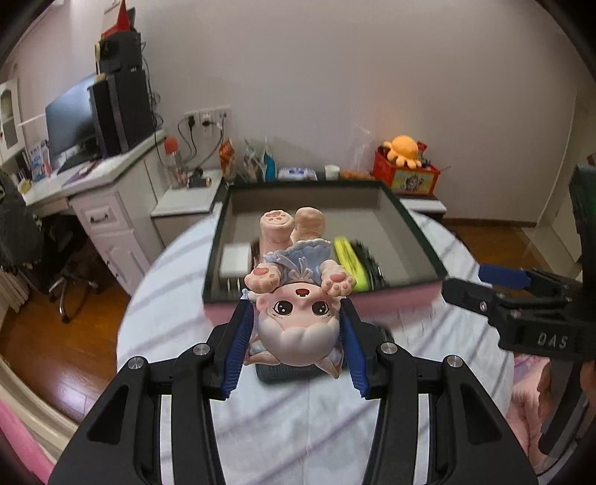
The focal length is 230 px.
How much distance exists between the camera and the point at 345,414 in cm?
17.3

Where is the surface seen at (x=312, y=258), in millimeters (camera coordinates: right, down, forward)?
(9, 6, 106)

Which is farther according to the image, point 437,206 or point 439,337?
point 437,206

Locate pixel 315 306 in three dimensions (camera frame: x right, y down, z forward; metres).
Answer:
(0.009, 0.025, 0.093)

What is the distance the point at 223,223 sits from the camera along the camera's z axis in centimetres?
31.9

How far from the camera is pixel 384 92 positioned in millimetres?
919

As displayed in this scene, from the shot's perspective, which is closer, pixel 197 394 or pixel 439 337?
pixel 197 394

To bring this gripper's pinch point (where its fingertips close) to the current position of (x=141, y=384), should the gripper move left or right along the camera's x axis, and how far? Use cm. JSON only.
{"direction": "left", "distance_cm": 4.8}

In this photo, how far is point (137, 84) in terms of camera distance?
2.157 feet

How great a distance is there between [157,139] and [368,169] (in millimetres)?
1120

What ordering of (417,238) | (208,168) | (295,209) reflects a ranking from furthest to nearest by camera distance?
(208,168) → (295,209) → (417,238)

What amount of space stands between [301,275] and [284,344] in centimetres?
3.3

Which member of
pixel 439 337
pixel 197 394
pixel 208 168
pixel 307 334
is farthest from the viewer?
pixel 208 168

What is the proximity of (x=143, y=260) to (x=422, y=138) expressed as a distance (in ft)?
5.262

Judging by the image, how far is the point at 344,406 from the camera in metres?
0.180

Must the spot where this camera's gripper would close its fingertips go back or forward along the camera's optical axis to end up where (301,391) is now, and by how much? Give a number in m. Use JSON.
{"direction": "forward", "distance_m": 0.062}

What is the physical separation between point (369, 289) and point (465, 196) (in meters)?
1.763

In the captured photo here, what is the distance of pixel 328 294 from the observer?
3.68 inches

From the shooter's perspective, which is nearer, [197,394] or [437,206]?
[197,394]

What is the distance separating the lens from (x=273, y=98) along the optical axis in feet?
3.093

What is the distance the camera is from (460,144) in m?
1.094

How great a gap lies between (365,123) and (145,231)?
119.2cm

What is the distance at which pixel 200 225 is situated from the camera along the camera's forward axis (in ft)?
1.253

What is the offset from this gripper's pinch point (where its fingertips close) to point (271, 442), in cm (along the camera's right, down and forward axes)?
(-1.9, 14.4, 2.1)

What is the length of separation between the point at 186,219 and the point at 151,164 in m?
0.333

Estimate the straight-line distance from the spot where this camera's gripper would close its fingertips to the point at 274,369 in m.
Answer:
0.114

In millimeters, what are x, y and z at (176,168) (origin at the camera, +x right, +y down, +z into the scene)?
(-565, -379, 971)
